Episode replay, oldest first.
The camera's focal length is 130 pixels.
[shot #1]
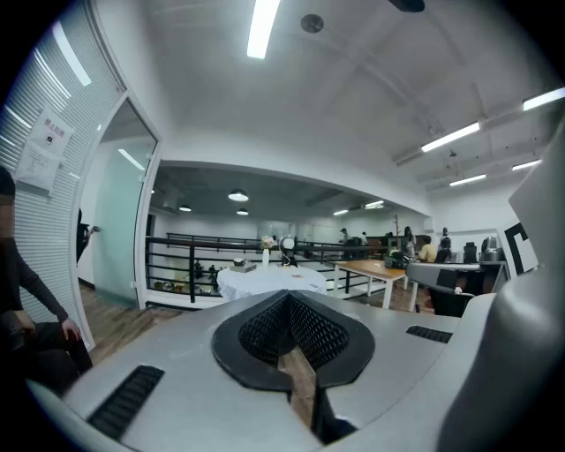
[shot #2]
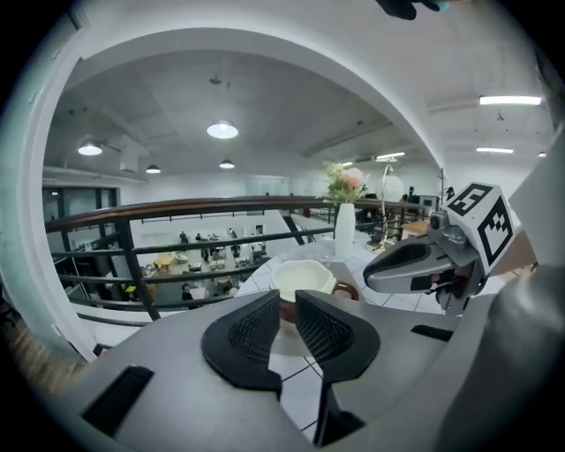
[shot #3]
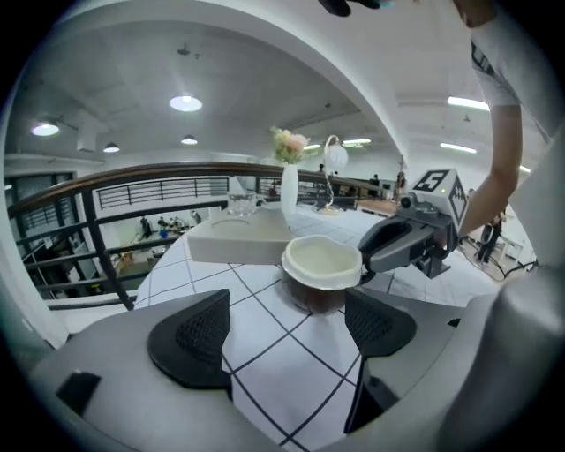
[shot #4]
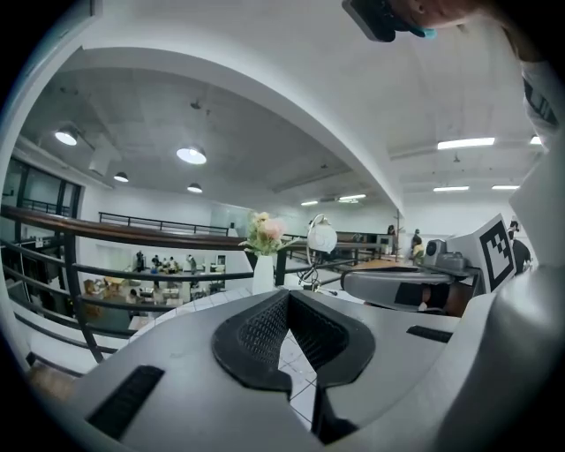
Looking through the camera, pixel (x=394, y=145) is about 2.67 m away.
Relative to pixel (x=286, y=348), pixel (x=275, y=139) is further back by 2.68 m.
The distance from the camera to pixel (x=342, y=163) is 3.68 m.
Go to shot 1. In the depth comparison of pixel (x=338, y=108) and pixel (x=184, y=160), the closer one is pixel (x=184, y=160).
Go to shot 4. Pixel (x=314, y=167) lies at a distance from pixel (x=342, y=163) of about 0.88 m.
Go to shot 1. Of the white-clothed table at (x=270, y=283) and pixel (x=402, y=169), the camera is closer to the white-clothed table at (x=270, y=283).
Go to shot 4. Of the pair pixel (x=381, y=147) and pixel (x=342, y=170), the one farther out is pixel (x=342, y=170).
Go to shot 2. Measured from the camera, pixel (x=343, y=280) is 0.27 m away.
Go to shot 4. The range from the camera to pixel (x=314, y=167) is 4.13 m.
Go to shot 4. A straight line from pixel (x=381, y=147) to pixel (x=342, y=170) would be 1.60 m long.
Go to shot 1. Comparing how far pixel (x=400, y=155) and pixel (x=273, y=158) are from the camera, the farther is pixel (x=400, y=155).
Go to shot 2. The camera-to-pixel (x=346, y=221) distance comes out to 0.46 m.
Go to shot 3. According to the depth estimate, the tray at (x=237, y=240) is 0.21 m from the camera.
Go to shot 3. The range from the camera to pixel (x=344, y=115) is 3.26 m.
